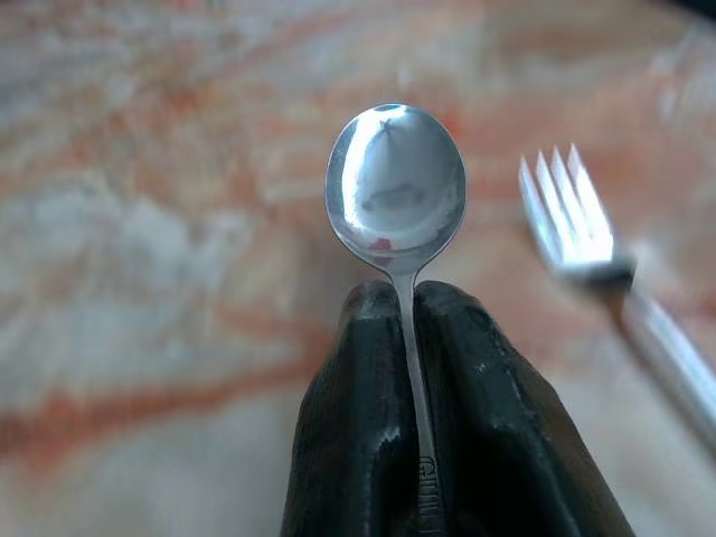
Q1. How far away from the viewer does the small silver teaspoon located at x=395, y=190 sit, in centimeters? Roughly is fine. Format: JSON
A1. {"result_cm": 13}

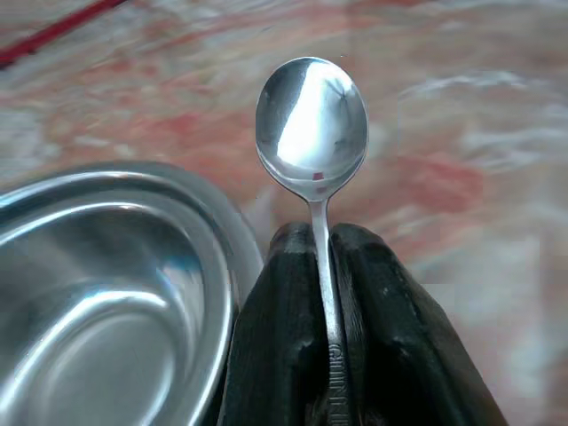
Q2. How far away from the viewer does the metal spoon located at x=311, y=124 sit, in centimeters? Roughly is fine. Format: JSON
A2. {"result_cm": 12}

